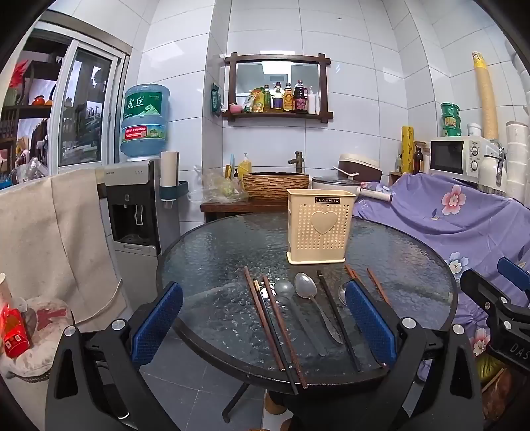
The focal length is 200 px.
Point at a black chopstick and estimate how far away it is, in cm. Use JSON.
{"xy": [319, 273], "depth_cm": 39.2}
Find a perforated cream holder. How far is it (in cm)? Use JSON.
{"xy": [319, 214], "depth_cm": 40.5}
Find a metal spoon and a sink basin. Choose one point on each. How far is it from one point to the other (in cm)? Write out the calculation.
Metal spoon: pixel (306, 289), depth ≈ 32.9 cm
Sink basin: pixel (271, 186), depth ≈ 103.4 cm
Gap across the image ≈ 30.6 cm
Depth gap = 103.4 − 32.9 = 70.5 cm
Straight-line distance = √(gap across the image² + depth gap²) = √(30.6² + 70.5²) = 76.9 cm
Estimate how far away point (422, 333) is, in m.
0.05
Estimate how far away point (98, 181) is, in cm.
78.4
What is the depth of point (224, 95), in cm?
127.3
